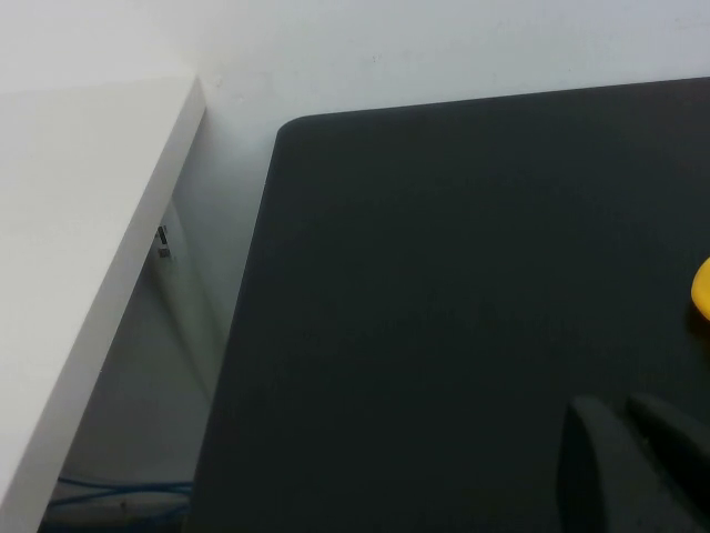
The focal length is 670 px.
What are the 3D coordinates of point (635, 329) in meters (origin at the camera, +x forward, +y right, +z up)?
(0.440, 0.179, -0.036)

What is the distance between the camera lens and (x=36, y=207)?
22.03 inches

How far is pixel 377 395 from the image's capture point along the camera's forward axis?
0.42 metres

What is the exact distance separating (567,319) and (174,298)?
54.5 cm

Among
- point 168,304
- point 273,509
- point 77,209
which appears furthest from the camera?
point 168,304

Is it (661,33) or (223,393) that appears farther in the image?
(661,33)

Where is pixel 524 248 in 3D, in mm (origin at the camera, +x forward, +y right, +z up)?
(516, 127, 19)

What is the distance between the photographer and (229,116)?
740mm

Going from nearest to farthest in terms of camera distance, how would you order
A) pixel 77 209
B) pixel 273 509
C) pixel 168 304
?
1. pixel 273 509
2. pixel 77 209
3. pixel 168 304

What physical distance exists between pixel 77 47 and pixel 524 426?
592 millimetres

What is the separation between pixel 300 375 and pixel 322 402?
0.093ft

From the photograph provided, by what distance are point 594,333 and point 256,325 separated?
0.23 meters

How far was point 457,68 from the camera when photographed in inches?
27.23

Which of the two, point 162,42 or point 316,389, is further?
point 162,42

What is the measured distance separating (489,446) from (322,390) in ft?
0.36

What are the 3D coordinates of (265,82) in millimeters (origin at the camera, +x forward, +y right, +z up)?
(713, -97, 201)

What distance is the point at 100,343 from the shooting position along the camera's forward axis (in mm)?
458

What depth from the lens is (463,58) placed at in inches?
26.94

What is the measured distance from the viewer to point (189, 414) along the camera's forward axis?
1039 mm

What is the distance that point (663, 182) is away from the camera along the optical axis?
1.841 feet

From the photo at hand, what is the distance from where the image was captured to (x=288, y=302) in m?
0.50

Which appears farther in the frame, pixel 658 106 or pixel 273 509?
pixel 658 106

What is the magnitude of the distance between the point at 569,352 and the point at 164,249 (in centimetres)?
52.1
